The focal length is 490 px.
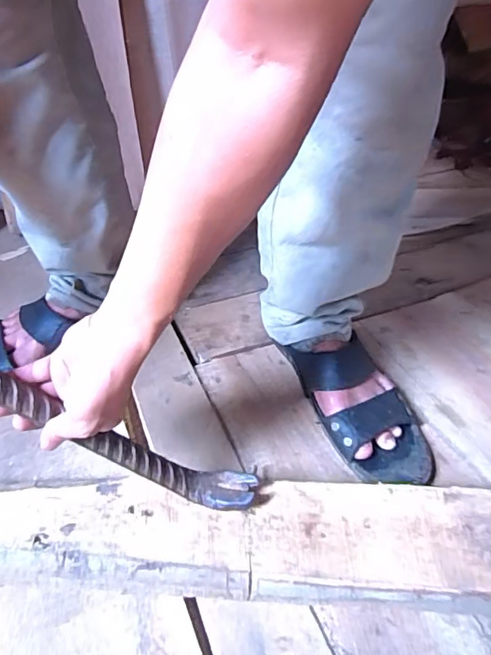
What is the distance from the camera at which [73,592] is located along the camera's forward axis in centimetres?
47.0

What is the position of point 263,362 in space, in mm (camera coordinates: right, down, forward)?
(17, 37, 683)

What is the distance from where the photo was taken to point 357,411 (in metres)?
0.60

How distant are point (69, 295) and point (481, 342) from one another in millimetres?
558

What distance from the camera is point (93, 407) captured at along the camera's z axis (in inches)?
13.97

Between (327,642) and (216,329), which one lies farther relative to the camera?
(216,329)

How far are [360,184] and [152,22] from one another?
22.54 inches

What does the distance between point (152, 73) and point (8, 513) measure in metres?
0.71

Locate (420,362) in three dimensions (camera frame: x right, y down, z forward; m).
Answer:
(0.219, 0.033, 0.708)

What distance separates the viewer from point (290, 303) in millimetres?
567

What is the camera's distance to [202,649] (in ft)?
1.51

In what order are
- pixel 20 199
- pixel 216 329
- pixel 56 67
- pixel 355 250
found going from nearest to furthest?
pixel 56 67
pixel 20 199
pixel 355 250
pixel 216 329

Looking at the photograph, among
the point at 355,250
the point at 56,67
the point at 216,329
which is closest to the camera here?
the point at 56,67

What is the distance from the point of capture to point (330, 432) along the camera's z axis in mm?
604

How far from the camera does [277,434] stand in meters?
0.61

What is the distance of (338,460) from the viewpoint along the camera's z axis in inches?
23.44

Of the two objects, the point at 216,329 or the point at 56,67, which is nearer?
the point at 56,67

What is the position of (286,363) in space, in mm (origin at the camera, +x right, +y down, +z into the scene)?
(46, 37, 681)

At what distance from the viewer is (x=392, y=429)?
0.61 meters

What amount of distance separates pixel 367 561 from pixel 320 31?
423 millimetres

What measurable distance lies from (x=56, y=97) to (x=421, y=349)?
56.4cm

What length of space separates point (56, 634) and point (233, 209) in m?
0.40
